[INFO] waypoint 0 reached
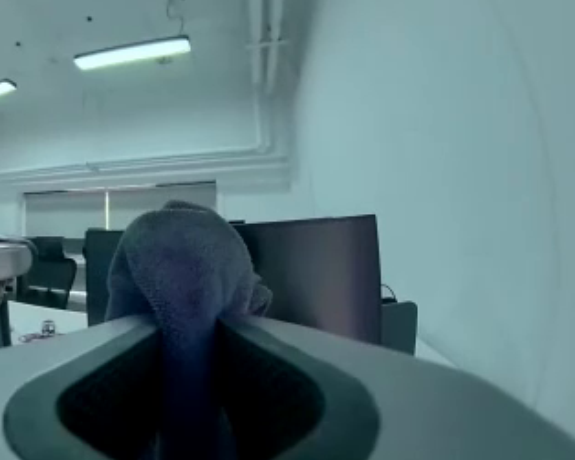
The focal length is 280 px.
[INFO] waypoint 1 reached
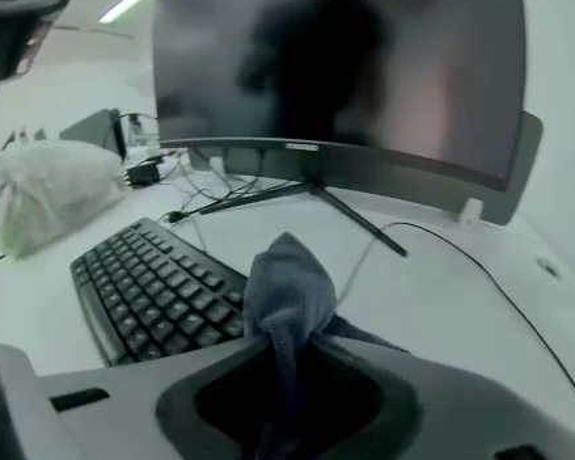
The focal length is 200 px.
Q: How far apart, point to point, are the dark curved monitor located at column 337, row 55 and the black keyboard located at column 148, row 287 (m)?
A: 0.34 m
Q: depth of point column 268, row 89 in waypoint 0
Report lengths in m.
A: 3.06 m
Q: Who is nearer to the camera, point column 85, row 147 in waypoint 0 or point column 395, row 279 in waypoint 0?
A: Point column 395, row 279 in waypoint 0
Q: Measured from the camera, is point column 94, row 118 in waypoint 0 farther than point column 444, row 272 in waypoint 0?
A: Yes
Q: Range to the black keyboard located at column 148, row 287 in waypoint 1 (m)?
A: 0.16 m
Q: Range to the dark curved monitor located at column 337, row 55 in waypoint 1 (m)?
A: 0.20 m
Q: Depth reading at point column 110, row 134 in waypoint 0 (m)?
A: 2.93 m
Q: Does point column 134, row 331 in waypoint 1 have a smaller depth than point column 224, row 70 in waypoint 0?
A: Yes
